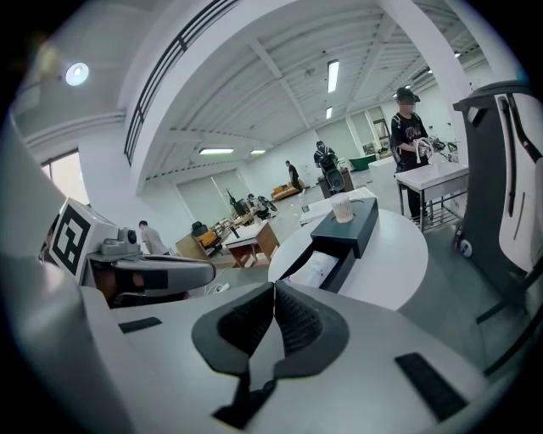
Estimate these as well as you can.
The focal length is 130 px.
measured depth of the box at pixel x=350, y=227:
0.3 meters
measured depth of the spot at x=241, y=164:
5.8 meters
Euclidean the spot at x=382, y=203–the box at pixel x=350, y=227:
2.8 meters
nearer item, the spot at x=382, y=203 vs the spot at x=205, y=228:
the spot at x=382, y=203
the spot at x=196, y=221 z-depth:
4.0 meters
